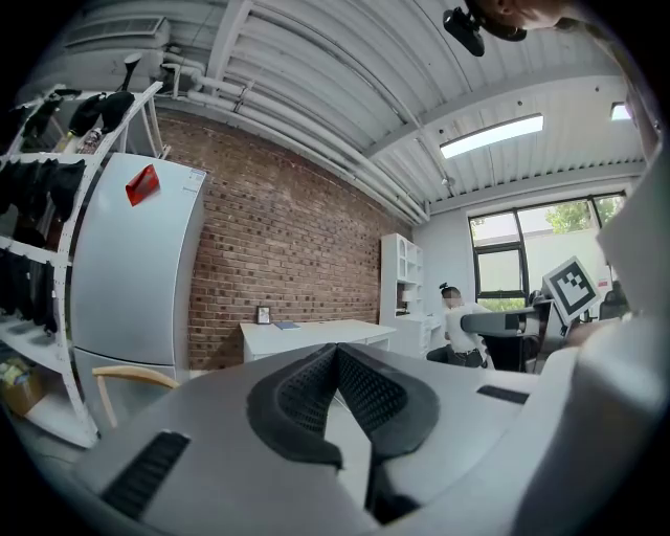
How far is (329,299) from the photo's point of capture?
1643 mm

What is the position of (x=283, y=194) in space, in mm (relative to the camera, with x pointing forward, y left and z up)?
(1384, 474, 716)

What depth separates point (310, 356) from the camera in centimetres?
9.0

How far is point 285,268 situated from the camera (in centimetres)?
137.5

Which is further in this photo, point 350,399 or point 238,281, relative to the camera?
point 238,281

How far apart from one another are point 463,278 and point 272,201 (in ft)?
9.683

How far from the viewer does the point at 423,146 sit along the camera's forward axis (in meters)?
1.502

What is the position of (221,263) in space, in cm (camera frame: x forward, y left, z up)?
(105.3, 84.3, 4.7)

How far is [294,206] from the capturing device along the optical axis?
4.770 feet

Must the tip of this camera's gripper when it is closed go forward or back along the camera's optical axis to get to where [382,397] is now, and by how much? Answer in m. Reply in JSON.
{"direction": "back", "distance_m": 0.046}

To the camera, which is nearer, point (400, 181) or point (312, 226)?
point (312, 226)

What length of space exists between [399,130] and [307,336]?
7.319 ft

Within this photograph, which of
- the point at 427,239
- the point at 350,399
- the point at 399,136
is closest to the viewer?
the point at 350,399

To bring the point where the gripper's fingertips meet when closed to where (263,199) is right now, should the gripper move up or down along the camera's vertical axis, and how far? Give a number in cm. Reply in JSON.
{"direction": "up", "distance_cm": 67.4}

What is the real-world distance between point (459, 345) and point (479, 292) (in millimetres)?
3117

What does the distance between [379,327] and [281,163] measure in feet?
6.180

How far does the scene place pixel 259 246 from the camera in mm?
1240

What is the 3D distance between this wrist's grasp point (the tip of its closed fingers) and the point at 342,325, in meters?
1.443

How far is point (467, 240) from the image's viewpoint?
220.1 centimetres

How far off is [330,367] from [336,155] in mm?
1873

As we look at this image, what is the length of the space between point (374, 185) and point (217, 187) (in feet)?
5.774

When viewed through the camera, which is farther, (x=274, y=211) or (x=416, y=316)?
(x=416, y=316)

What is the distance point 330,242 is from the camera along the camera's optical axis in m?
1.695

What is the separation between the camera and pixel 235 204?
112.1 centimetres

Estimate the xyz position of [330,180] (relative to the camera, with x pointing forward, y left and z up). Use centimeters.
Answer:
(174.7, 3.5, 106.5)

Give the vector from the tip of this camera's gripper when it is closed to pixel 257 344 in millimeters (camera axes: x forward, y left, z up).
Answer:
(640, 413, -349)

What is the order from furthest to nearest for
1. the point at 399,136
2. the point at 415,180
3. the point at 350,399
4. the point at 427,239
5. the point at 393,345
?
the point at 427,239
the point at 415,180
the point at 393,345
the point at 399,136
the point at 350,399
